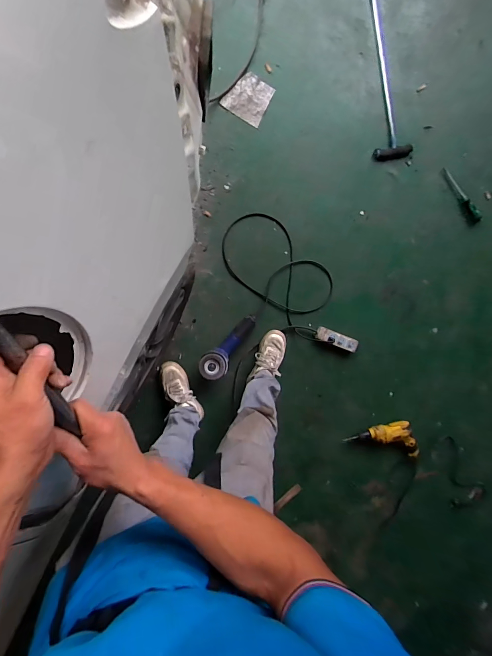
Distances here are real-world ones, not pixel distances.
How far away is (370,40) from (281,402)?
61.52 inches

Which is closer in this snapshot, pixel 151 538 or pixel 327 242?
pixel 151 538

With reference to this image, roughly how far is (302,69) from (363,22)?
0.43m

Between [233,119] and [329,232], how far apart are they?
57.5 centimetres

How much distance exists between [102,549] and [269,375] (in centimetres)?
76.2

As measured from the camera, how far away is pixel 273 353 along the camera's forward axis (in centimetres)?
120.3

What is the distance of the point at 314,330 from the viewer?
126.5cm

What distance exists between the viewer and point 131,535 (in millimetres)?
480

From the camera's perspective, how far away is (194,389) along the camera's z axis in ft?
4.04

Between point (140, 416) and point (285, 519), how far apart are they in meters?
0.81

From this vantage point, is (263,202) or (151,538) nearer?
(151,538)

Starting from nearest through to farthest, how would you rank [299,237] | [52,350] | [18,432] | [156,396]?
1. [18,432]
2. [52,350]
3. [156,396]
4. [299,237]

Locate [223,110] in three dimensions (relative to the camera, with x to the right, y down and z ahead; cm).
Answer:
(-8.7, -82.3, 120.6)

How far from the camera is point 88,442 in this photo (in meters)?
0.36

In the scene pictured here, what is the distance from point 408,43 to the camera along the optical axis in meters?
1.38

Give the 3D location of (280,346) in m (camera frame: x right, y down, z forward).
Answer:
(0.130, 0.071, 1.210)

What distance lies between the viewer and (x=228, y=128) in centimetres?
122.4

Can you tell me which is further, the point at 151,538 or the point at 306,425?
the point at 306,425

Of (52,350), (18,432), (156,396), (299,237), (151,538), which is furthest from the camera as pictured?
(299,237)

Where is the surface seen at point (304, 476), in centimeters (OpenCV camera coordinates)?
(24.5, 62.5, 133.5)

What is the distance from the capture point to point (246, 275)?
4.010 feet

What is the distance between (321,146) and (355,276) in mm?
539

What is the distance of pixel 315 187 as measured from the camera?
4.313 feet
